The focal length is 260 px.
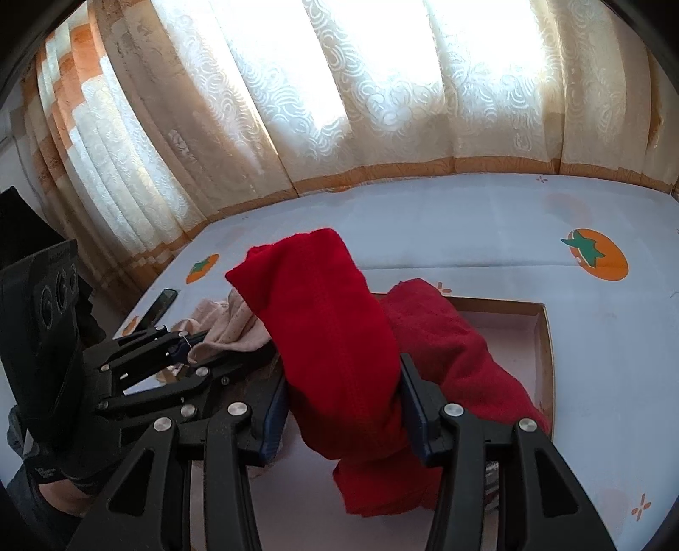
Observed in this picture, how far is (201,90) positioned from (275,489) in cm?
59.3

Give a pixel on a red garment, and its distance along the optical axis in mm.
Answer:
(322, 321), 91 mm

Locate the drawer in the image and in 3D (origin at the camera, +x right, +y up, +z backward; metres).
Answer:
(545,339), at (0.127, -0.030, -0.127)

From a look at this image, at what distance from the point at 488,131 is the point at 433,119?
0.08m

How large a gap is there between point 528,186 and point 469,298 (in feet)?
0.85

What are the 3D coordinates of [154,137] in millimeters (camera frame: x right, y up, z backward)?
(-463, 377, -427)

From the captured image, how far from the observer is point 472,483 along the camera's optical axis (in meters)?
0.04

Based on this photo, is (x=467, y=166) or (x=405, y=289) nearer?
(x=405, y=289)

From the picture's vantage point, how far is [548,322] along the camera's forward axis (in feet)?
0.41

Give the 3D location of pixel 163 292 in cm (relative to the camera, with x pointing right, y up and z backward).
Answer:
(-36.7, -0.1, -44.0)

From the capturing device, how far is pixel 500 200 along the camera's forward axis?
28.3cm

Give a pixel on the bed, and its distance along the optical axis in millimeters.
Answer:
(487,221), 262 millimeters

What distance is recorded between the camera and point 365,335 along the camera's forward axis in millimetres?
93

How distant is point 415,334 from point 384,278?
4.78 inches

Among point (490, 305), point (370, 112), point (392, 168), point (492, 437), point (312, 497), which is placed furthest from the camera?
point (392, 168)

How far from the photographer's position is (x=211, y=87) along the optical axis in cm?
32.3

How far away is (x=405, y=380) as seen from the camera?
91 millimetres

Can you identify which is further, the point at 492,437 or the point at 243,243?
the point at 243,243

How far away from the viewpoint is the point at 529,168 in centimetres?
29.9

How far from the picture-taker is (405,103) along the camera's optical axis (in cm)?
28.1
